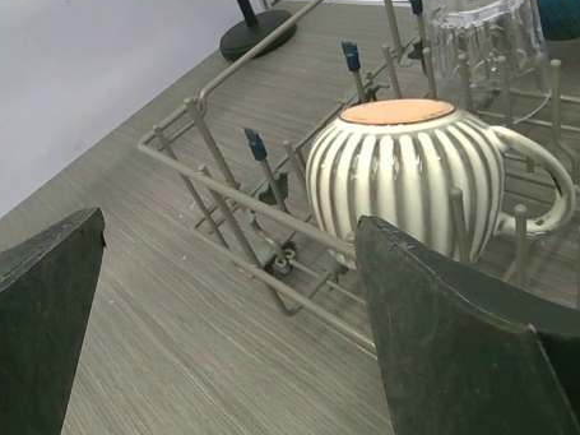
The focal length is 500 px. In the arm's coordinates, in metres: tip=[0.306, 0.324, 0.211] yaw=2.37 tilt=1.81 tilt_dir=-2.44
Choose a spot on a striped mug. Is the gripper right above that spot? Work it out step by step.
Striped mug: at (391, 157)
Going straight down, the gripper lands: below the picture
Error right in the picture: about 0.059 m
Error up in the picture: about 0.077 m
Picture right, in the arm's axes = (cos(yaw), sin(yaw)) = (cos(2.37), sin(2.37)) = (-0.717, 0.697)
Picture up, in the arm's axes = (-sin(yaw), cos(yaw)) = (-0.697, -0.717)
Move = error right * picture right + error up * picture up = 0.059 * (-0.717, 0.697) + 0.077 * (-0.697, -0.717) = (-0.096, -0.014) m
Goal = tip + move = (0.306, 0.324) + (-0.096, -0.014) = (0.210, 0.310) m
Distance to move = sqrt((-0.096)^2 + (-0.014)^2) = 0.097 m
Lined up (within 0.02 m)? 0.097 >= 0.02, so no
